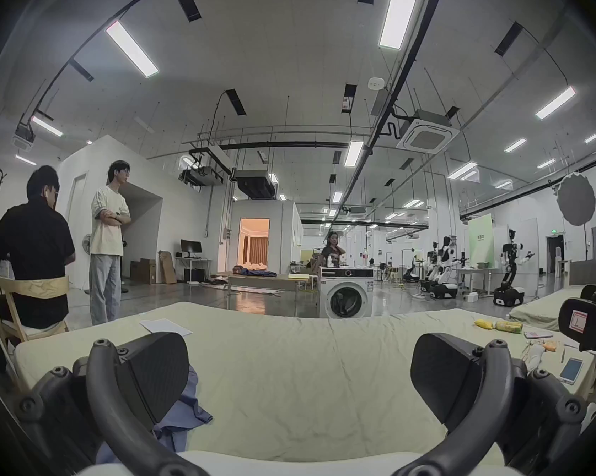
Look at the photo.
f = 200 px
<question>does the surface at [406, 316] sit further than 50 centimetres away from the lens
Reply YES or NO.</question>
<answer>YES</answer>
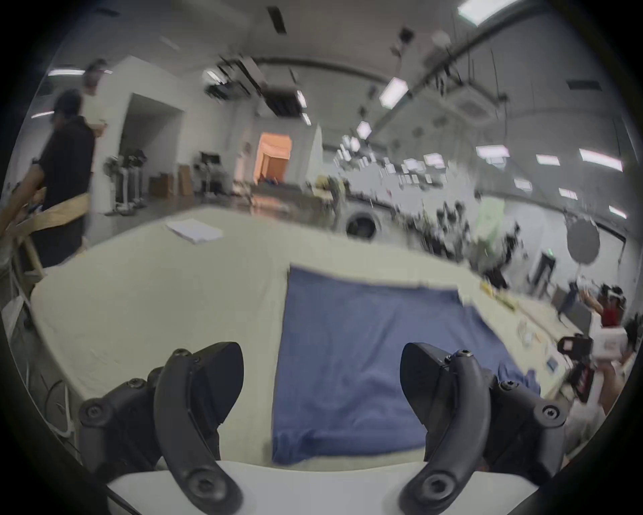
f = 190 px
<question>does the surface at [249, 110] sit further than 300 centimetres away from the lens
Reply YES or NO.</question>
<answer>YES</answer>
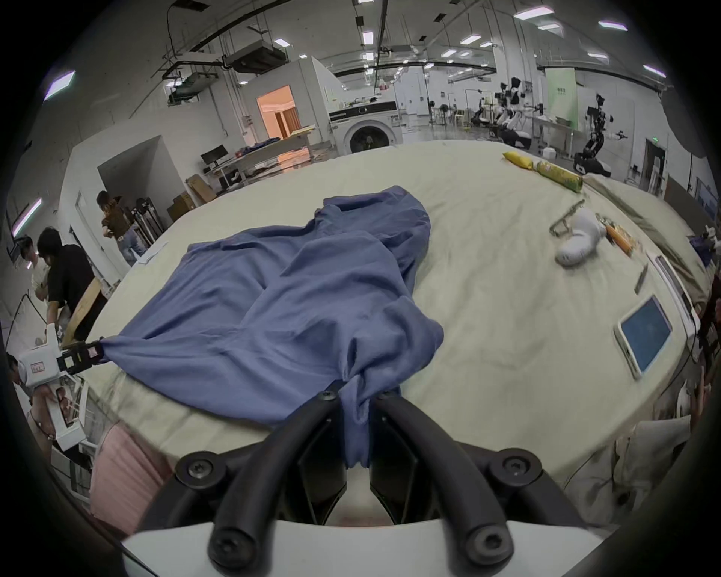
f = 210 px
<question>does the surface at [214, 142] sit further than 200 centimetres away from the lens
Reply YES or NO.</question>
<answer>YES</answer>
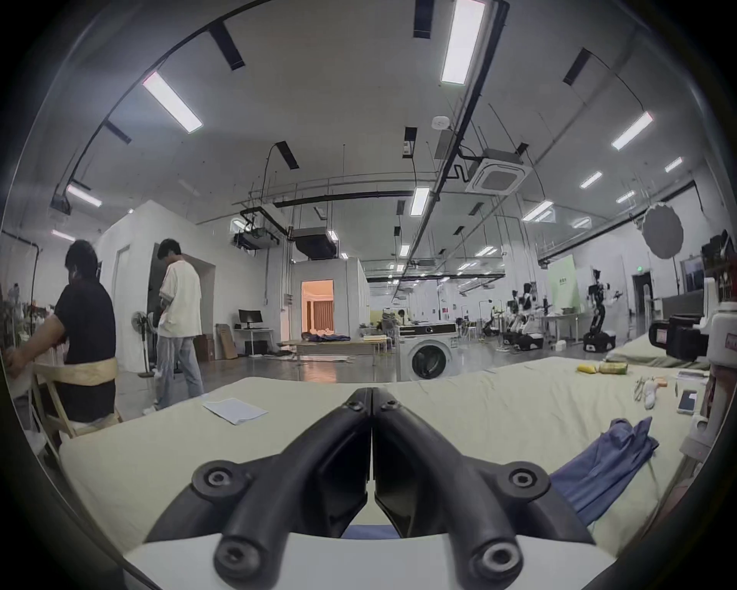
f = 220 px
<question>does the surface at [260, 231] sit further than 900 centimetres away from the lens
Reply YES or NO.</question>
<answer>NO</answer>
